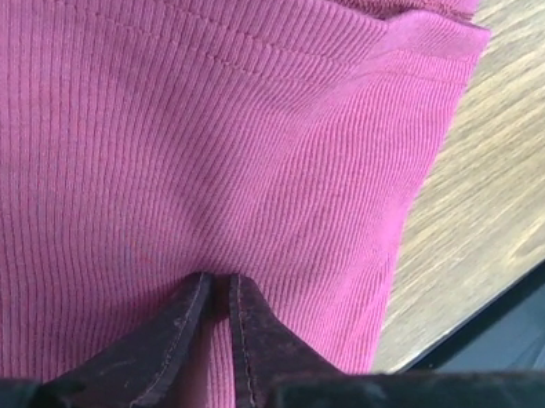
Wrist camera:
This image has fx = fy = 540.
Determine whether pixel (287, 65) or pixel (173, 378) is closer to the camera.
pixel (173, 378)
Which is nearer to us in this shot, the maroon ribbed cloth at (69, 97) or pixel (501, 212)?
the maroon ribbed cloth at (69, 97)
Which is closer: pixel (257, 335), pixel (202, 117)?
pixel (257, 335)
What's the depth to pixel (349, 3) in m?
0.132 metres
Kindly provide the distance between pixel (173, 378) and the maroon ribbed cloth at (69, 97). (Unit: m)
0.063 metres
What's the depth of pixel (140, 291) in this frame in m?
0.132 metres
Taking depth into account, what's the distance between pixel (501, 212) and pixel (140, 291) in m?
0.159 metres
